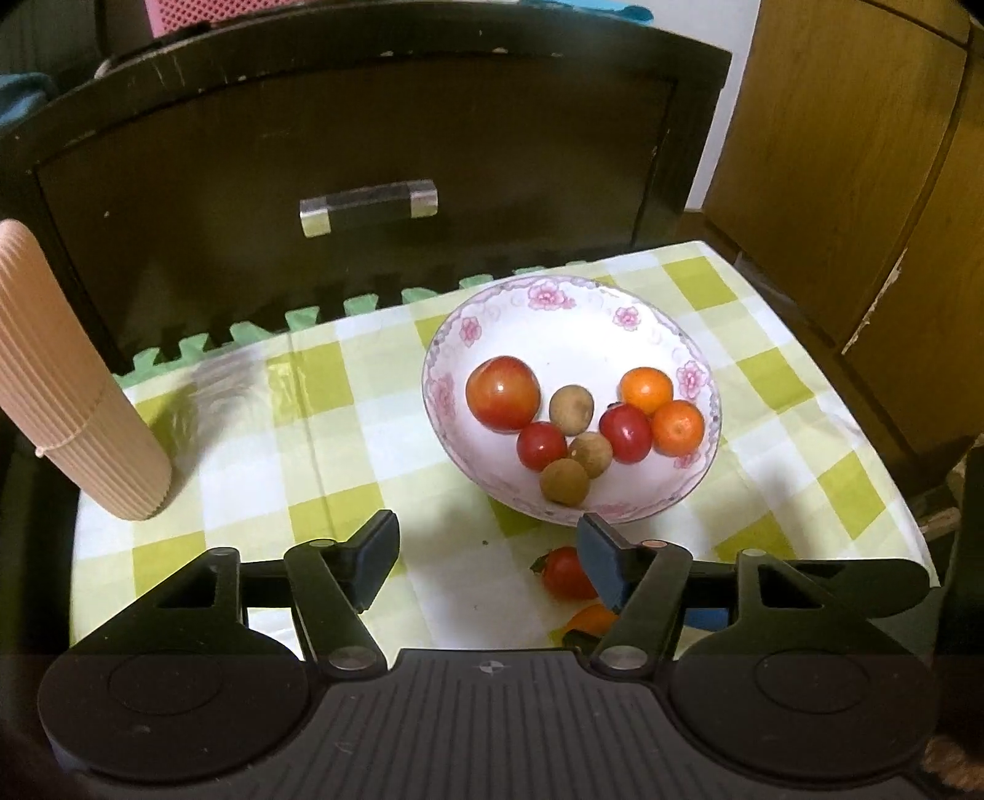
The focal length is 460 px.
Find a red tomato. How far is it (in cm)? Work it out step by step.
Pixel: (500, 390)
Edges: (477, 367), (531, 421)
Size in the image = sqrt((531 - 477)**2 + (421 - 367)**2) = 76 px
Actual size ~ 4.2 cm
Depth = focal length * actual size / size in the image = 460 * 4.2 / 76 = 25.4 cm
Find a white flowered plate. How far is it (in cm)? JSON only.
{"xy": [582, 332], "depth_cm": 31.9}
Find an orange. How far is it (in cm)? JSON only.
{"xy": [644, 387], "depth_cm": 26.6}
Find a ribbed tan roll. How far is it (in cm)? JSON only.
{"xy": [100, 460], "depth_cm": 16.9}
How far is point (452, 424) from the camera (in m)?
0.26
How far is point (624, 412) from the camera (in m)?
0.26
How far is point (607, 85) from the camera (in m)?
0.25
